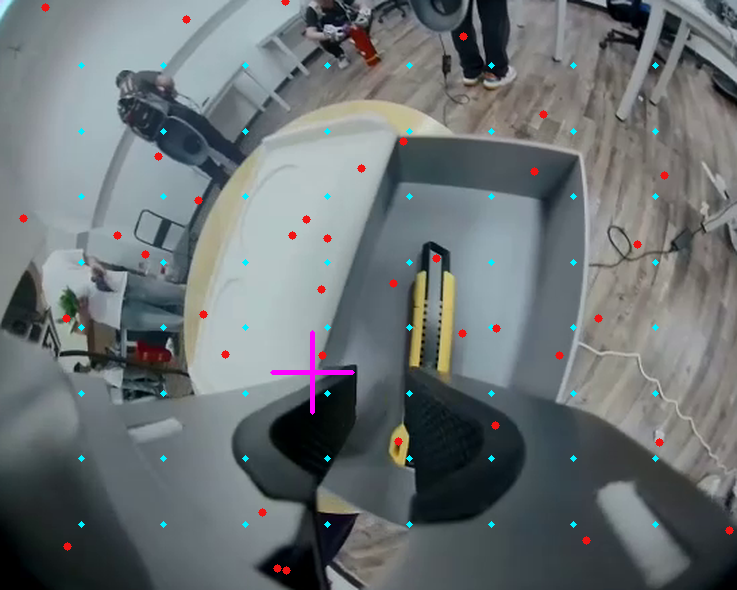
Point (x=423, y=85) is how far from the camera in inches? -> 35.8 inches
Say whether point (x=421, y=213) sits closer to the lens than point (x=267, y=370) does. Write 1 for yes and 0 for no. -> 0
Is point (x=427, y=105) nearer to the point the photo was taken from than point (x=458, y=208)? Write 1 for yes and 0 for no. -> 0
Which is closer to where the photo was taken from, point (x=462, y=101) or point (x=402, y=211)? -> point (x=402, y=211)
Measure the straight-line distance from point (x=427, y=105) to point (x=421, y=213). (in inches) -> 52.7 inches
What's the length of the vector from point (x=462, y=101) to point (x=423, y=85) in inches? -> 13.9 inches
